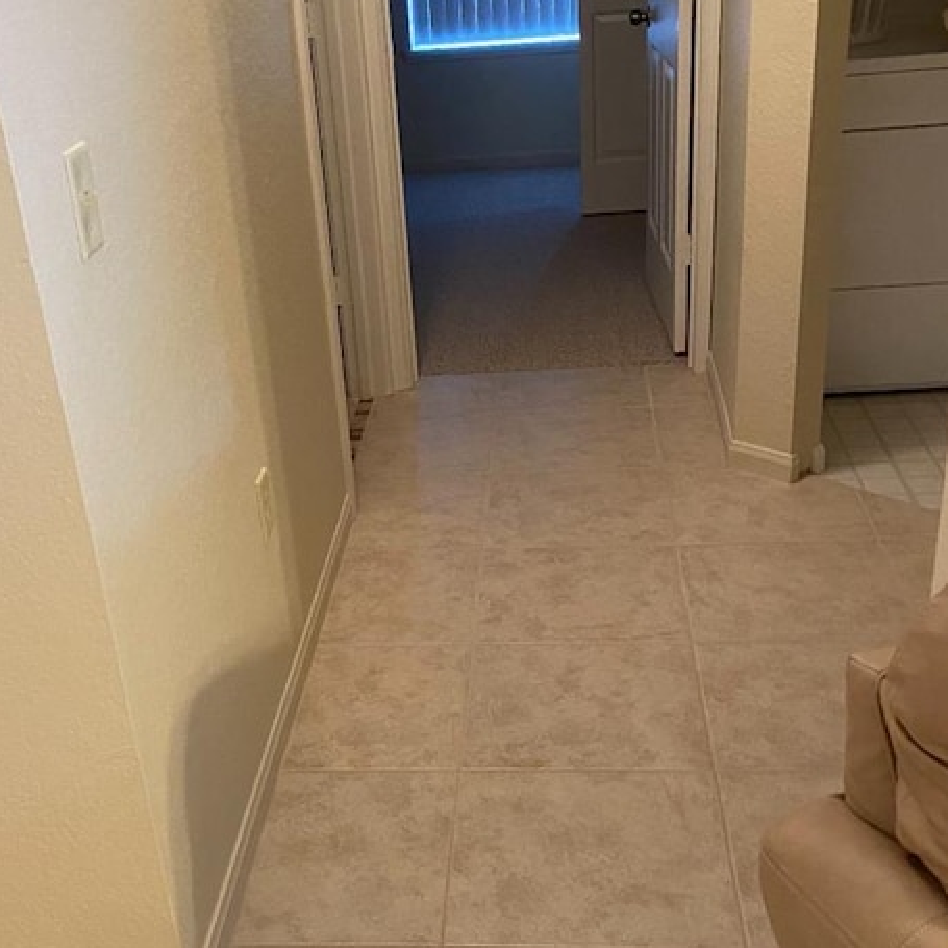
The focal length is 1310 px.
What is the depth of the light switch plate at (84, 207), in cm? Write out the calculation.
Endpoints: (74, 144), (96, 255)
Actual size ≈ 13.1 cm
Size in pixels = √((96 - 74)² + (255 - 144)²) = 113 px
Distance from the camera = focal length · actual size / size in pixels = 1310 · 13.1 / 113 = 151.9 cm
